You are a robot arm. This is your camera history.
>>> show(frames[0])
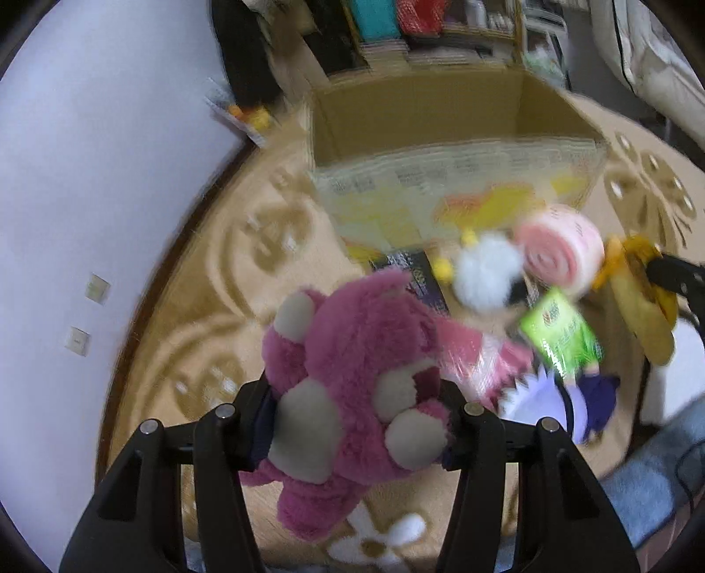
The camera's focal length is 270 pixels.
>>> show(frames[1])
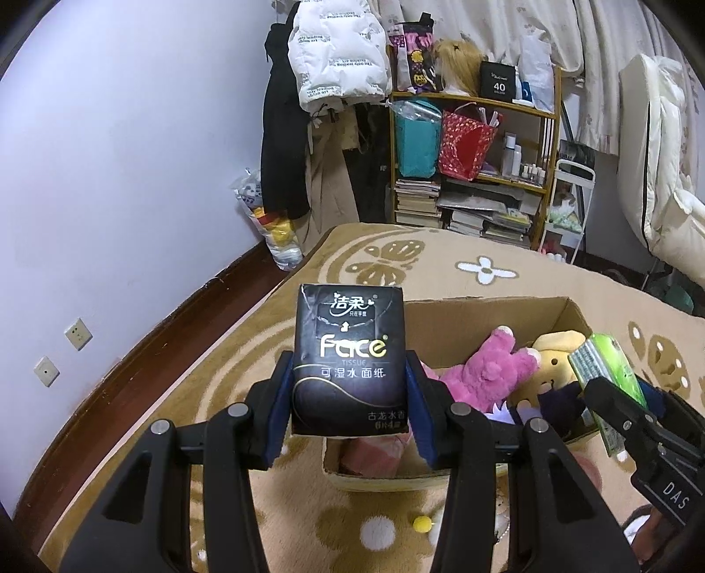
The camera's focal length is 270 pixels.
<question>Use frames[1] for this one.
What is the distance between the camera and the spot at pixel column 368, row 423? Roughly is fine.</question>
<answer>4 inches</answer>
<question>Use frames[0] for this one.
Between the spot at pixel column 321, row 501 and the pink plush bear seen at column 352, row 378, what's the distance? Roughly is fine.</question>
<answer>2 inches</answer>
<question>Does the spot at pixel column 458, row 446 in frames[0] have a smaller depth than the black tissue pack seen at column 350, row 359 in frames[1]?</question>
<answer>yep</answer>
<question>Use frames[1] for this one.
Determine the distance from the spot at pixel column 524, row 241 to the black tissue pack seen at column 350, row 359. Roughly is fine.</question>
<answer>50 inches</answer>
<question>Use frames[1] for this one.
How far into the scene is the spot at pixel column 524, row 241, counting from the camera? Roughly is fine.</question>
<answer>42 inches</answer>
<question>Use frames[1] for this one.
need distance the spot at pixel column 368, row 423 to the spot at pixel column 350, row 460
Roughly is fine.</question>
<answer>5 inches</answer>
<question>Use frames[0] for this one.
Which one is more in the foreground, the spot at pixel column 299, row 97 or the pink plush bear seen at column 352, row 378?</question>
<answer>the pink plush bear seen at column 352, row 378</answer>
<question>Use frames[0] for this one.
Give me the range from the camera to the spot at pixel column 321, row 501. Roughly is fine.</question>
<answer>3 inches</answer>
